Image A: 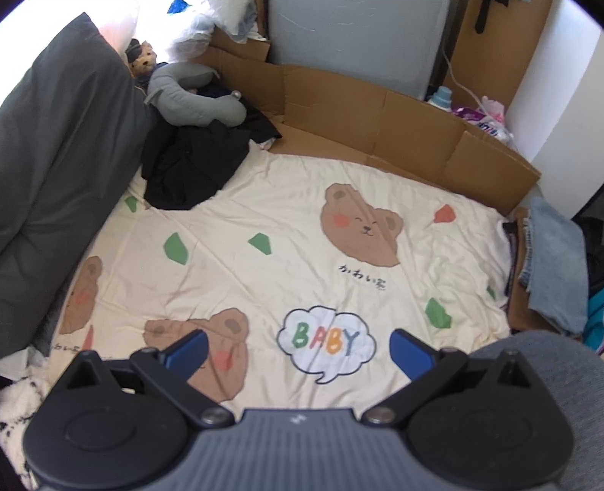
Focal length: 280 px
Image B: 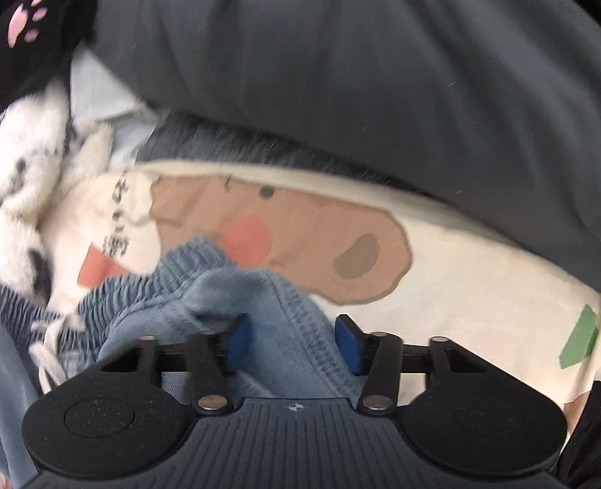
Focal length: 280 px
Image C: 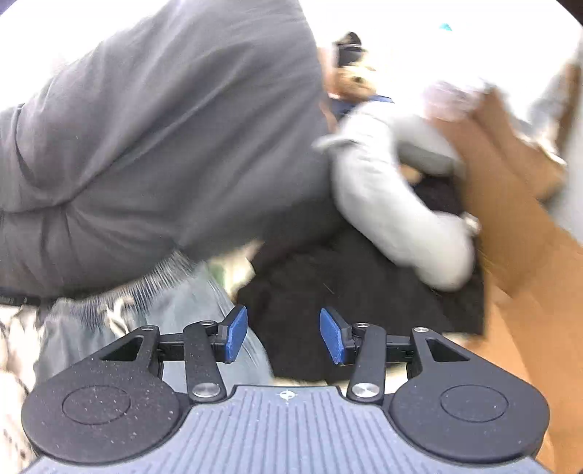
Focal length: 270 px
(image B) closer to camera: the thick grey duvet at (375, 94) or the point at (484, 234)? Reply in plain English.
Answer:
The thick grey duvet at (375, 94) is nearer the lens.
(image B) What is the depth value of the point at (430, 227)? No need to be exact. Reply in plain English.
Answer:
Its depth is about 18 cm.
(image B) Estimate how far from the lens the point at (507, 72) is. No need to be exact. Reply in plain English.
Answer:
Its depth is about 8 cm.
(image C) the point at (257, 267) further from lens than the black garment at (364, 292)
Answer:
yes
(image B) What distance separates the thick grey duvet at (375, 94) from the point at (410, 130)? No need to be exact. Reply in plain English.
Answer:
Estimated: 3 cm.
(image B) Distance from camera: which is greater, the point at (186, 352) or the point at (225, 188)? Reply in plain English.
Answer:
The point at (225, 188) is deeper.
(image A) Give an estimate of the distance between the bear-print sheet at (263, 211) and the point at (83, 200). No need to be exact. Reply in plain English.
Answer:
I'd say 39 cm.
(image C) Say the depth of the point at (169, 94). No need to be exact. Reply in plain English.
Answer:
It's about 28 cm away.
